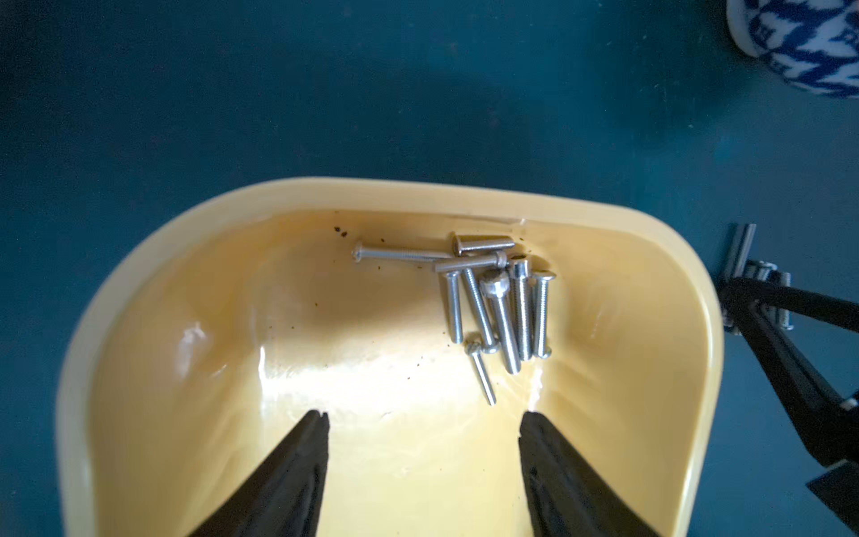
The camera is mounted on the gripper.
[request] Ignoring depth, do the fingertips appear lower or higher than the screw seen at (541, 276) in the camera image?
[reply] lower
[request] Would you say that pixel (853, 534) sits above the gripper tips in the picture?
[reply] no
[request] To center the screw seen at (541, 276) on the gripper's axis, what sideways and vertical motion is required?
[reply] 52 millimetres to the right, then 21 millimetres up
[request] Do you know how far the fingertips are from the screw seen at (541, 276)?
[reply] ~78 millimetres
